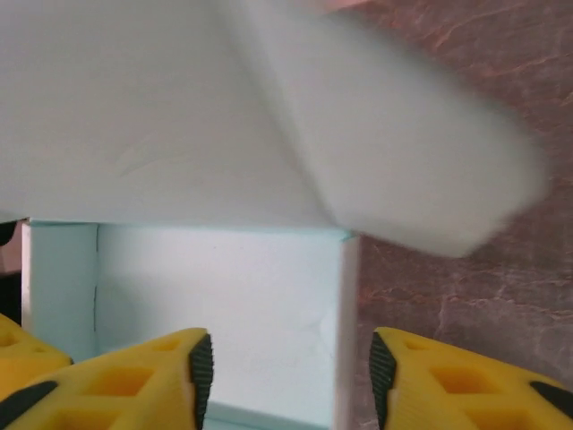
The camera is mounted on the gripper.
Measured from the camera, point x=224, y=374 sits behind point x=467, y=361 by 4.1 in.
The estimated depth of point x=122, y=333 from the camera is 7.3 in.
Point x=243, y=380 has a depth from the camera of 6.8 in.
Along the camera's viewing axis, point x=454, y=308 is 9.0 in out.
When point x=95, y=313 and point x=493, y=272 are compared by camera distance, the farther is point x=493, y=272.
